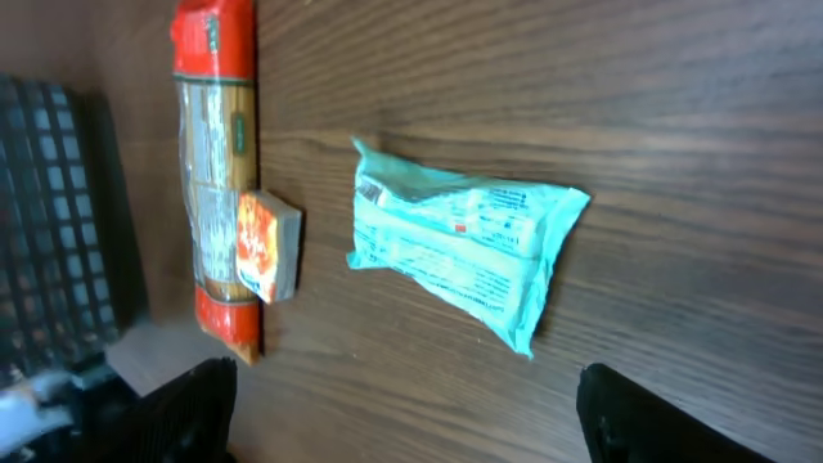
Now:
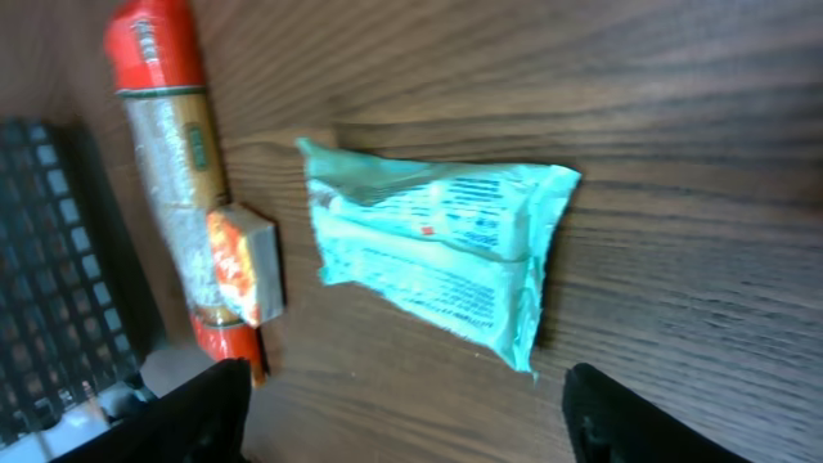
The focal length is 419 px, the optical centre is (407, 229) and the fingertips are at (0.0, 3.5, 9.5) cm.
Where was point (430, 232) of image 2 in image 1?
[463, 230]
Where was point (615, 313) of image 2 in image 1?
[601, 309]
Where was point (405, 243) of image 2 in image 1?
[439, 236]
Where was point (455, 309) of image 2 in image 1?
[475, 294]
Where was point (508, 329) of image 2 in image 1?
[516, 315]
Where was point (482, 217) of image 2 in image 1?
[510, 222]
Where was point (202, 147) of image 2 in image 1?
[243, 135]
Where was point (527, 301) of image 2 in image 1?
[535, 293]
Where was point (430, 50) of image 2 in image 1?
[479, 86]
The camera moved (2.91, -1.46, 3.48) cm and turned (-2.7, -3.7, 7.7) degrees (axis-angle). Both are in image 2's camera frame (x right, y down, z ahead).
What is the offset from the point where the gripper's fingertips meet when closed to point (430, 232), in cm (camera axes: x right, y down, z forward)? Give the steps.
In image 1: (463, 230)
Lens distortion: small
Without the rotation = (463, 230) rotated by (2.7, 3.7, -7.7) degrees = (489, 201)
Disparity in x = 489 - 430 = 59 px
Pixels from centre = 489 - 407 = 82 px
Depth = (focal length * move right - pixels from centre * move ahead) / disparity = (419 * 2.91 - 82 * 3.48) / 59 = (1219.29 - 285.36) / 59 = 933.93 / 59 = 15.8 cm
Right of the camera = (x - centre x) * depth / focal length = (430 - 407) * 15.8 / 419 = 0.9 cm
Down from the camera = (y - centre y) * depth / focal length = (232 - 229) * 15.8 / 419 = 0.1 cm
Offset = (right, down, depth) - fingertips = (0.9, 0.1, 15.8) - (0.0, 3.5, 9.5) = (0.9, -3.4, 6.3) cm
Between the fingers? no
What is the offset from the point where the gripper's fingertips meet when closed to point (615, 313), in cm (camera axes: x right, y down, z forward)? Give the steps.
In image 1: (601, 309)
Lens distortion: small
Without the rotation = (601, 309) rotated by (2.7, 3.7, -7.7) degrees = (641, 262)
Disparity in y = 262 - 313 = -51 px
Pixels from centre = 262 - 229 = 33 px
Depth = (focal length * move down - pixels from centre * move ahead) / disparity = (419 * (-1.46) - 33 * 3.48) / (-51) = (-611.74 - 114.84) / (-51) = -726.58 / (-51) = 14.2 cm
Right of the camera = (x - centre x) * depth / focal length = (615 - 407) * 14.2 / 419 = 7.0 cm
Down from the camera = (y - centre y) * depth / focal length = (313 - 229) * 14.2 / 419 = 2.8 cm
Offset = (right, down, depth) - fingertips = (7.0, 2.8, 14.2) - (0.0, 3.5, 9.5) = (7.0, -0.7, 4.7) cm
Between the fingers? no
